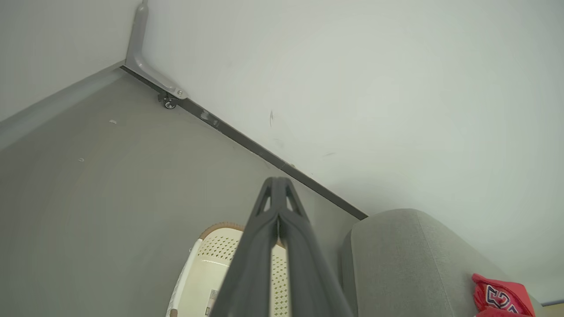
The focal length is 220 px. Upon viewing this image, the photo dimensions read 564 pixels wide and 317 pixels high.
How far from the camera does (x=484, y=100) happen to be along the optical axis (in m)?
0.640

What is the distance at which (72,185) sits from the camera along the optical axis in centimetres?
48.8

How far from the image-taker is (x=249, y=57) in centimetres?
70.1

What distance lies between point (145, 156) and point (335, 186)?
29.90 inches

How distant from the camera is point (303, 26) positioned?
2.034 ft

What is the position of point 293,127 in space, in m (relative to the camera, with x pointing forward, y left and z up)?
(0.838, -0.045, 0.160)

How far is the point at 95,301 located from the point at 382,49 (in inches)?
36.80

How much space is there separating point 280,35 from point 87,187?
0.670 m

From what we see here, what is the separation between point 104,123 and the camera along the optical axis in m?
0.619

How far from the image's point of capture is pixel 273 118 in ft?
2.707

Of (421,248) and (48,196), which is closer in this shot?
(48,196)

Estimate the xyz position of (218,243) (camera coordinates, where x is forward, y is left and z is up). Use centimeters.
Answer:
(52.9, 15.8, -18.7)

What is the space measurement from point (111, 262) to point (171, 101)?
569mm

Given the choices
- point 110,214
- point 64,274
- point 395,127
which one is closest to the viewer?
point 64,274

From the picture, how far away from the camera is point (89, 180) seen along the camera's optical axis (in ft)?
1.690

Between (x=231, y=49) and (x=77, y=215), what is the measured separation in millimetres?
623

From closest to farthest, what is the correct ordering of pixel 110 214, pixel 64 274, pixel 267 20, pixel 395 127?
pixel 64 274 → pixel 110 214 → pixel 267 20 → pixel 395 127

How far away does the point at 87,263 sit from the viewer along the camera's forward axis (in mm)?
426

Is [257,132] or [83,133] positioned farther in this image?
[257,132]

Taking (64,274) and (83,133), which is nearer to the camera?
(64,274)

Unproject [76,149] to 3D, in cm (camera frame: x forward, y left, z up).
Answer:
(53.5, 53.8, 5.2)

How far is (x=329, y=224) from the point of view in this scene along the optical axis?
3.107 ft

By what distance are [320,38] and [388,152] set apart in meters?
0.487
